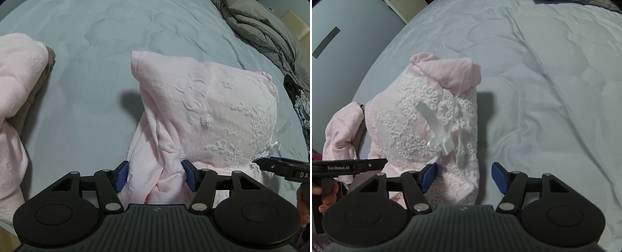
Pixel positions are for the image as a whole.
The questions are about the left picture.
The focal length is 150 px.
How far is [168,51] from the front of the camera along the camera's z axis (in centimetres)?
25.7

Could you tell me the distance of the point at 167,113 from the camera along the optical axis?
134mm

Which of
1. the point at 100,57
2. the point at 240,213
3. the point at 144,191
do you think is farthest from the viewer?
the point at 100,57

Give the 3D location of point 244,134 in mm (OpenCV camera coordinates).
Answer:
(90, 8, 128)

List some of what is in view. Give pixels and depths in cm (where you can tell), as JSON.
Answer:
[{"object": "light blue bed sheet", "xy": [87, 105], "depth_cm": 17.6}, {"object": "grey quilted duvet", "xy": [264, 27]}, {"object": "dark patterned cloth", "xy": [305, 119]}, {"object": "pale pink garment", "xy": [205, 115], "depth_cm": 12.8}]

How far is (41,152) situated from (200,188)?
0.17 meters

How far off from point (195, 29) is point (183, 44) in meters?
0.12

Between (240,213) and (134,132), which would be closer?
(240,213)

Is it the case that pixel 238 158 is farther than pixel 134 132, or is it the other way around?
pixel 134 132

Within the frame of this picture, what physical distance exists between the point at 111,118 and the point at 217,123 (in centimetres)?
12.4

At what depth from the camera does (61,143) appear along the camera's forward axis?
15.0 centimetres

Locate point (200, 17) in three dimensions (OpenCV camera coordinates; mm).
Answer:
(156, -382, 394)

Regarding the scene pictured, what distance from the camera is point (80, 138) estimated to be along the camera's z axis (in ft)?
0.52

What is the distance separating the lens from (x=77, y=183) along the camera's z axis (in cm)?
7.6

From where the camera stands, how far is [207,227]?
44 mm

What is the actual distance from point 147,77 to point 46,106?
0.14m

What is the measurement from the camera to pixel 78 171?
14.6cm

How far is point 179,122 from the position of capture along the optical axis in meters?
0.13
